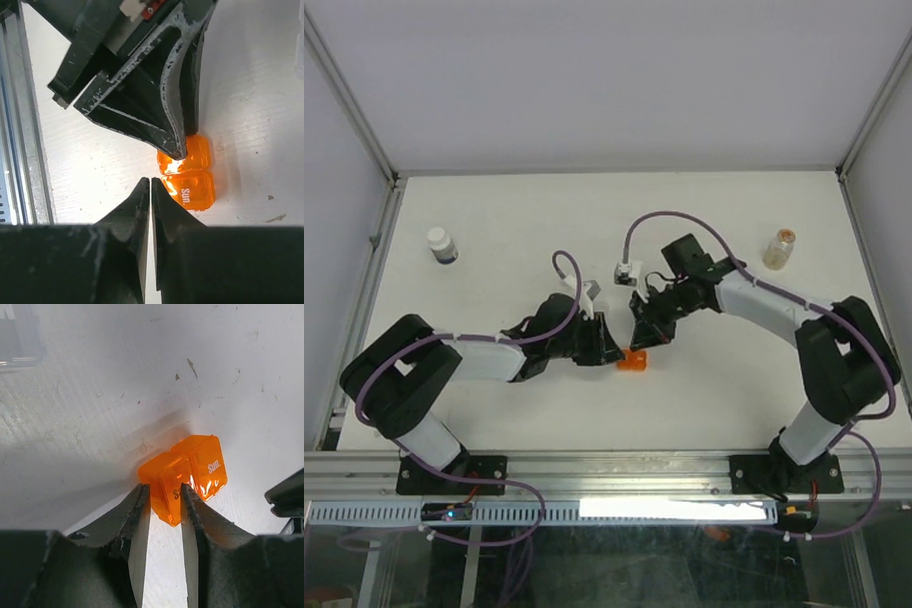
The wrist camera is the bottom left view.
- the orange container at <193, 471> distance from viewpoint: 6 inches.
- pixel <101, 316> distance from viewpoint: 5 inches.
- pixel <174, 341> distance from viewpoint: 6 inches.
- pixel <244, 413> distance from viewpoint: 9 inches.
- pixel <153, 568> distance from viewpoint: 7 inches.
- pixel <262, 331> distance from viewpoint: 9 inches.
